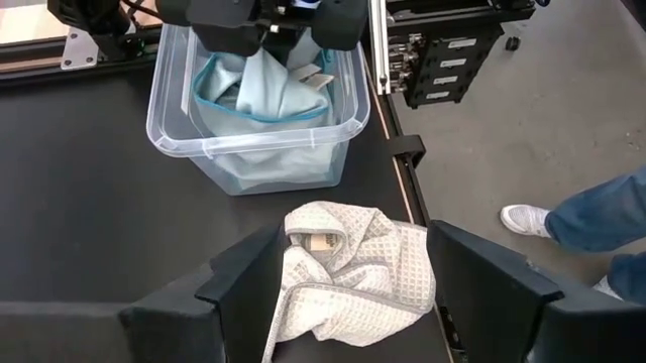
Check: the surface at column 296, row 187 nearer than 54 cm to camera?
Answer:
Yep.
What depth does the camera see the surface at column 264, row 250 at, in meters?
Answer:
It's roughly 0.083 m from the lens.
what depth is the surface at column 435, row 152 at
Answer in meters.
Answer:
About 1.319 m.
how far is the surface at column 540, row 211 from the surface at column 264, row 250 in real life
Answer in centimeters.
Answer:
It's about 133.8 cm.
